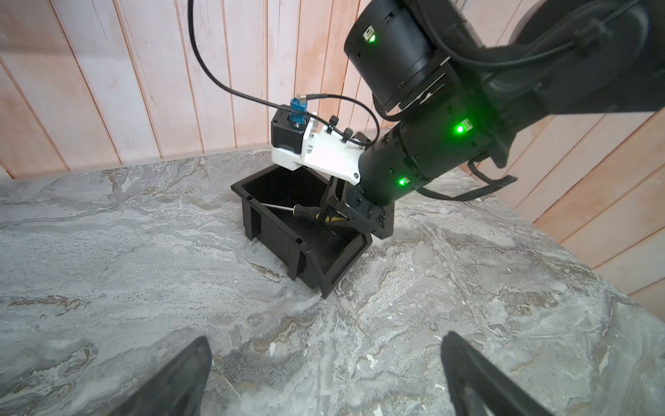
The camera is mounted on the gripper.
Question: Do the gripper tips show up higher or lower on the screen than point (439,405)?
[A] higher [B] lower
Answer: A

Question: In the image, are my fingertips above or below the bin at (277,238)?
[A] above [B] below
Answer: B

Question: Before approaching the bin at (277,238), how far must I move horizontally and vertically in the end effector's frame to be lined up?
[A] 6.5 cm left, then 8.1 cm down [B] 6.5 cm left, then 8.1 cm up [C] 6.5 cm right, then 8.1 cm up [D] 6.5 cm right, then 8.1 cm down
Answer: A

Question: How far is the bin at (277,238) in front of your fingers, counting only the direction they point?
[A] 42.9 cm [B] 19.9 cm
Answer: B

